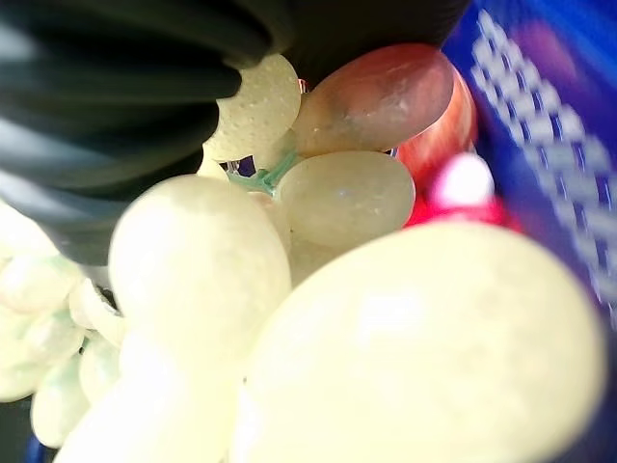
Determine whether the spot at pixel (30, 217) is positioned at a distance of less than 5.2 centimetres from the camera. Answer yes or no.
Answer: No.
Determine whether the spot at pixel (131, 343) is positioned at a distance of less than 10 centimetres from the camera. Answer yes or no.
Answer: Yes.
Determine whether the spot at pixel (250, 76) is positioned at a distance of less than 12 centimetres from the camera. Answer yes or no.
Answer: Yes.
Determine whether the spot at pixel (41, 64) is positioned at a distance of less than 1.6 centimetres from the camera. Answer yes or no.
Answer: No.
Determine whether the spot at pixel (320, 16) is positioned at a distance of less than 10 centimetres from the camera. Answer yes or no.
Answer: Yes.
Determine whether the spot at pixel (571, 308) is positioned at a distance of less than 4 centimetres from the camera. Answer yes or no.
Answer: No.
